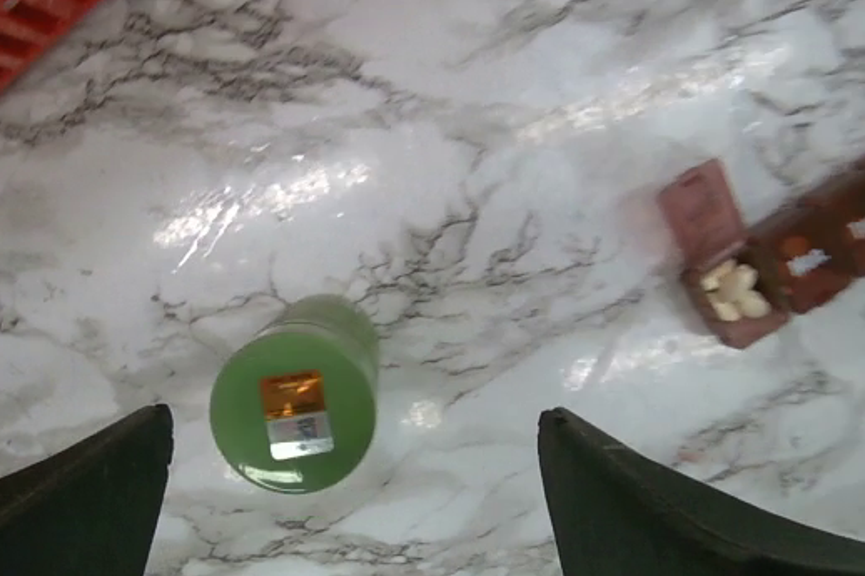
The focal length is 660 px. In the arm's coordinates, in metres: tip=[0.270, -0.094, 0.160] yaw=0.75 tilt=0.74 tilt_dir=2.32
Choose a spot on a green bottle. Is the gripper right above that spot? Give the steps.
Green bottle: at (294, 399)
Spot straight below the gripper: (359, 380)
Offset right in the picture ≈ -0.019 m
Offset up in the picture ≈ -0.006 m
Picture right, in the arm's axes = (cos(yaw), sin(yaw)) = (cos(0.75), sin(0.75)) = (0.732, 0.682)
Picture up, in the arm's axes = (-sin(yaw), cos(yaw)) = (-0.682, 0.732)
Move = offset right × picture right + offset up × picture up = -0.019 × (0.732, 0.682) + (-0.006) × (-0.682, 0.732) = (-0.010, -0.017) m
Target = tip + move = (0.270, -0.094) + (-0.010, -0.017) = (0.260, -0.111) m
Distance to move = √((-0.010)² + (-0.017)²) = 0.01972 m
Lined up (within 0.02 m)? 0.01972 < 0.02, so yes
